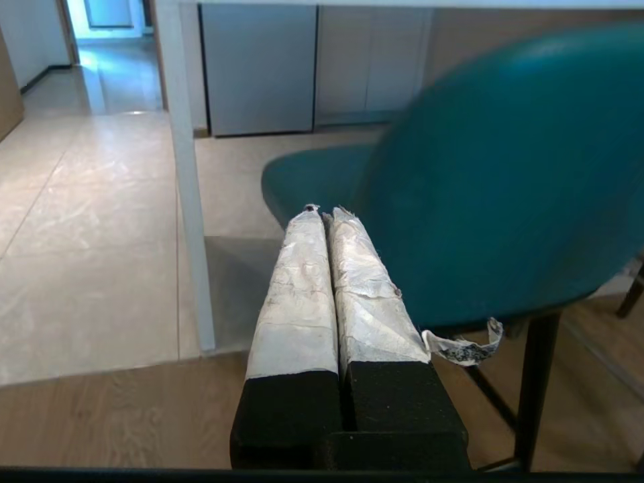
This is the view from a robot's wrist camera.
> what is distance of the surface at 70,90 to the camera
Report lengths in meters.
3.29 m.
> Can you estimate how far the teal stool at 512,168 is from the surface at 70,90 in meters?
3.81 m.
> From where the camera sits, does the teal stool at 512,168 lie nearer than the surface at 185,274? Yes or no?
Yes.
